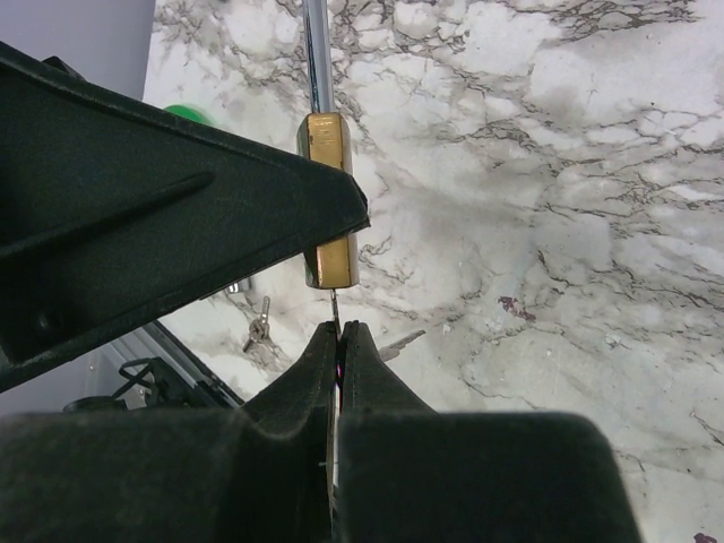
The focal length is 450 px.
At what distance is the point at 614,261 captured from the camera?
23.7cm

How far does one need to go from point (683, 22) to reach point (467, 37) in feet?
0.382

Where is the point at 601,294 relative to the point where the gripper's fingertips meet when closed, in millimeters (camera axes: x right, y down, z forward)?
(135, -9, 93)

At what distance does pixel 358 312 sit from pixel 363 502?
0.322 m

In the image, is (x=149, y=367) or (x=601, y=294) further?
(x=149, y=367)

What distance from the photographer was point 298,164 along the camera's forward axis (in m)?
0.103

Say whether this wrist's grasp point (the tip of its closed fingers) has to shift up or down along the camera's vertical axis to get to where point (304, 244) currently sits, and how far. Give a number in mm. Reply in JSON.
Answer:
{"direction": "up", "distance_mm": 26}

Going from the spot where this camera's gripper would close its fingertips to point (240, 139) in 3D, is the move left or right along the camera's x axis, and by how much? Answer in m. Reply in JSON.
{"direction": "left", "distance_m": 0.023}

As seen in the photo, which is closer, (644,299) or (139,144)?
(139,144)

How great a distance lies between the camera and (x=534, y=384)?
0.267 meters

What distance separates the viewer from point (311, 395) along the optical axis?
0.085 m

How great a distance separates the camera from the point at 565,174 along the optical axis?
0.250 meters

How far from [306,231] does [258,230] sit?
11mm

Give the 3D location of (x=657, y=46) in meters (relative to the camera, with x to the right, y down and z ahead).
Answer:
(0.147, -0.115, 0.220)

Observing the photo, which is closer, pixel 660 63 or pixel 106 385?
pixel 660 63

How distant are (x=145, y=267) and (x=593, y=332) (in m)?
0.232

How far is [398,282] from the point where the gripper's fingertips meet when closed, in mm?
179

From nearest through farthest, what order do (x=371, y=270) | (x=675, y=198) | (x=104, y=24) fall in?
(x=675, y=198) < (x=371, y=270) < (x=104, y=24)

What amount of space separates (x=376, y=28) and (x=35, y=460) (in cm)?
35.4

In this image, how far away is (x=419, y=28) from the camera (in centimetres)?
30.4

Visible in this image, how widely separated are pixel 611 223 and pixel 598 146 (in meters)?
0.042

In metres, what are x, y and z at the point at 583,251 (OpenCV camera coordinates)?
(0.122, -0.013, 0.247)

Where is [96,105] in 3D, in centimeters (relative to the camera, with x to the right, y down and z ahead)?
(-5.7, -3.6, 9.3)

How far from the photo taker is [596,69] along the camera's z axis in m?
0.238

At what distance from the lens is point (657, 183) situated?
223 mm

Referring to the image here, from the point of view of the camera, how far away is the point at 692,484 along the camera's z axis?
0.724ft

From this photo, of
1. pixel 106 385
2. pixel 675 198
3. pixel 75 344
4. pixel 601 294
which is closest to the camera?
pixel 75 344
